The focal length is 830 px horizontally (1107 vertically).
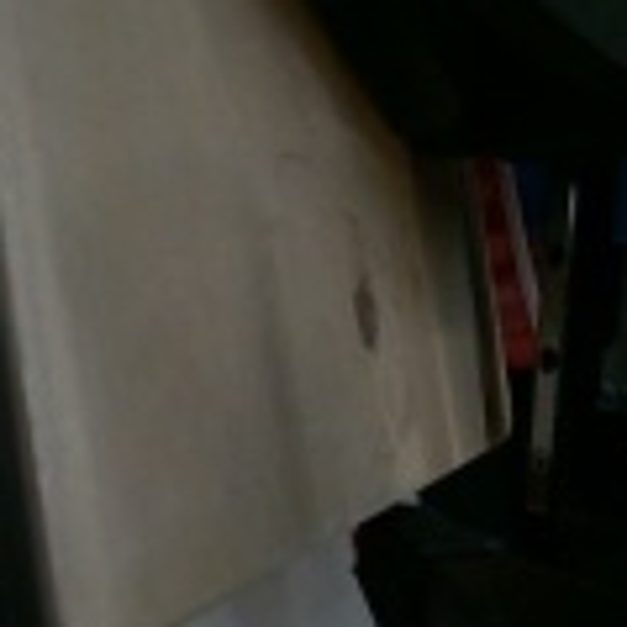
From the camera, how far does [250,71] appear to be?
0.280 feet

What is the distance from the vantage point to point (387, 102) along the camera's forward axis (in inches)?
4.50

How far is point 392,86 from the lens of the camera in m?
0.111

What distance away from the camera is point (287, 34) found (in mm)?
94

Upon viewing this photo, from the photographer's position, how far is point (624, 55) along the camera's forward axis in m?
0.102

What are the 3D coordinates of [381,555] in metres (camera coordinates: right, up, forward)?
(0.011, -0.030, 0.135)

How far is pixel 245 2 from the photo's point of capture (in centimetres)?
8.6

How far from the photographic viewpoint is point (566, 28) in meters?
0.099

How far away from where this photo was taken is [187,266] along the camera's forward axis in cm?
7.1

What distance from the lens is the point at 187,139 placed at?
7.3cm
